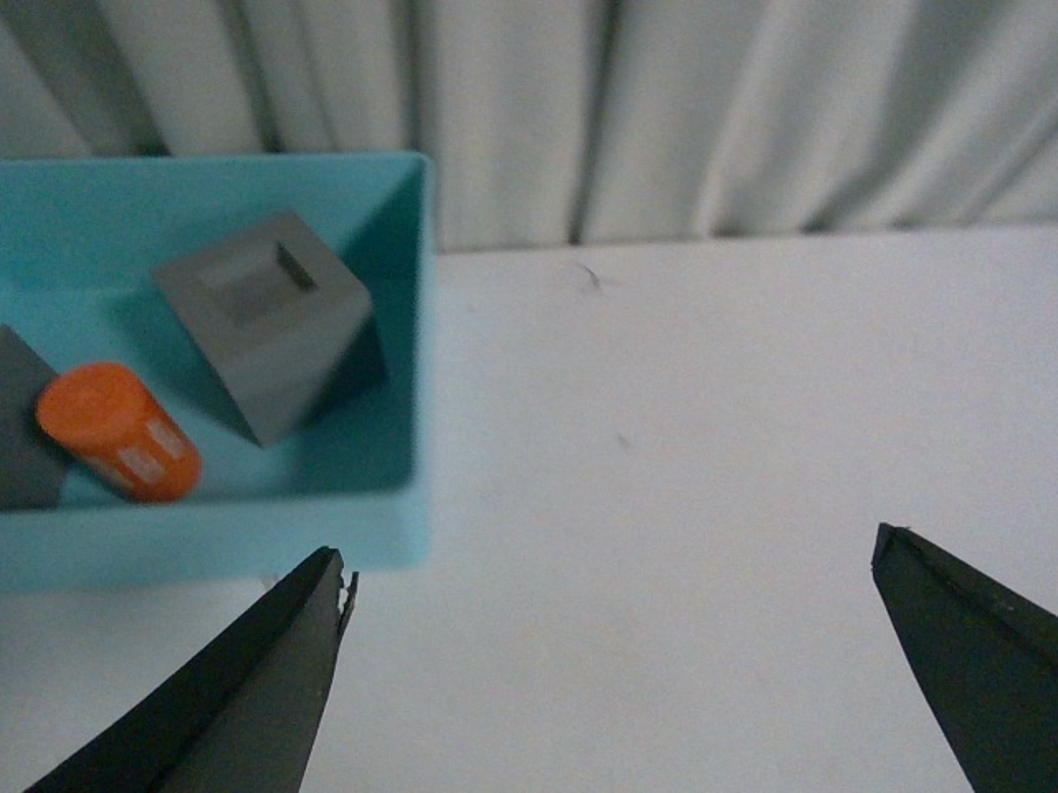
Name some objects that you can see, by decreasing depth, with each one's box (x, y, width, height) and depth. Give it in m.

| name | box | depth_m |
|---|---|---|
| gray block | [152, 211, 233, 235] | 0.346 |
| gray block | [0, 325, 71, 184] | 0.336 |
| orange bottle | [36, 362, 166, 140] | 0.319 |

